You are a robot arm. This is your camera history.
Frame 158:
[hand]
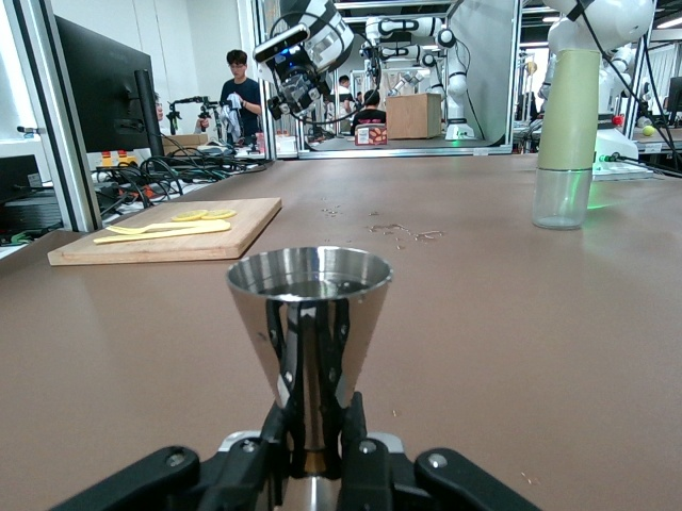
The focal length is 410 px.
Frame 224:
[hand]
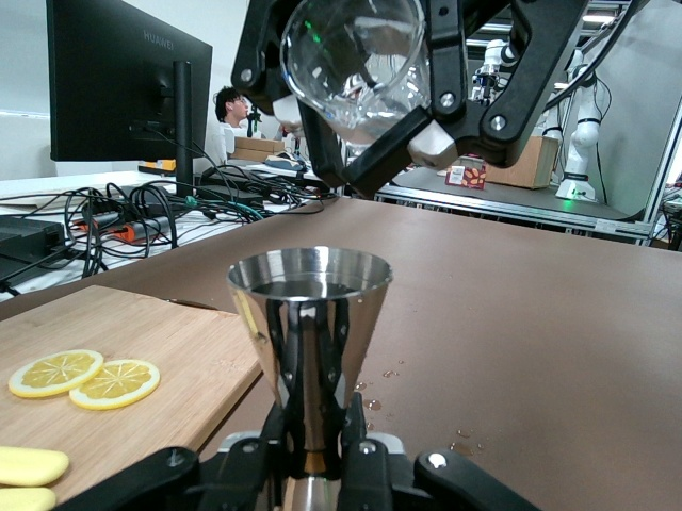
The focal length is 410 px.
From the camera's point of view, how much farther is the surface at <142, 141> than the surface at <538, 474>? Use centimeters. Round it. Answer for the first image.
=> Roughly 117 cm.
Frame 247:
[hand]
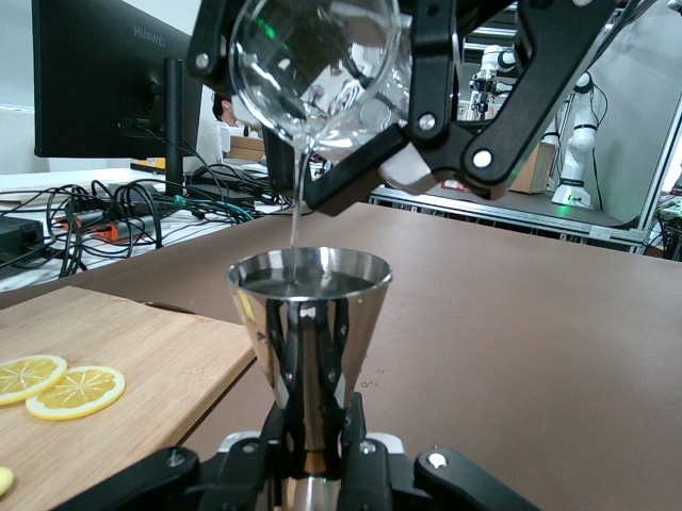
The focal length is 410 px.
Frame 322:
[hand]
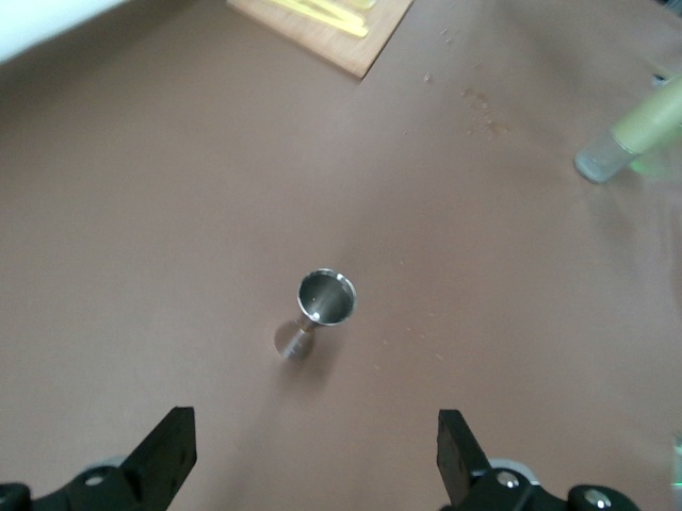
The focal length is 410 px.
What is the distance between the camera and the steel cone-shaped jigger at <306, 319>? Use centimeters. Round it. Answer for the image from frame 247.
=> Roughly 10 cm.
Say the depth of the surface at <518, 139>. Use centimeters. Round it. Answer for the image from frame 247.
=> Roughly 14 cm.
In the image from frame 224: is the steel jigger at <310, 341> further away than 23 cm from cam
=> No.
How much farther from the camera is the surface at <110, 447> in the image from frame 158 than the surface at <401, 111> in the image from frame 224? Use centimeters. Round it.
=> 3 cm.
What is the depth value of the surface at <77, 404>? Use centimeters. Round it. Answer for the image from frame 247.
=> Roughly 28 cm.
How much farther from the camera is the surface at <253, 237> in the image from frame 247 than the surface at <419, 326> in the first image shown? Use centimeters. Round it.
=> 49 cm.
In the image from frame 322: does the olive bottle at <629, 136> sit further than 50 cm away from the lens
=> Yes.
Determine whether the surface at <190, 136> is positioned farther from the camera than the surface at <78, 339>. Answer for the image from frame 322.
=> Yes.
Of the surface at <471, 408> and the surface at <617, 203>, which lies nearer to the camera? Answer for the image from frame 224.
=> The surface at <471, 408>.
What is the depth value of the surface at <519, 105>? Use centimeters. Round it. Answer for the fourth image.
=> Roughly 78 cm.
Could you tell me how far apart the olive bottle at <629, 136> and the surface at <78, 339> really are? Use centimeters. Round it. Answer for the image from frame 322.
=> Roughly 82 cm.
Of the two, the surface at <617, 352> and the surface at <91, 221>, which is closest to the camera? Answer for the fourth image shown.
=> The surface at <91, 221>.
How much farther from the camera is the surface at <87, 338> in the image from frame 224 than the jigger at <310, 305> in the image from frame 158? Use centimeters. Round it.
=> 26 cm.
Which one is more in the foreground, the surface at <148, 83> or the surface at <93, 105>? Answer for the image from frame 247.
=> The surface at <93, 105>.
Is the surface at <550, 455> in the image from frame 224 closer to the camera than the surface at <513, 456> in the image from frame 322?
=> Yes.
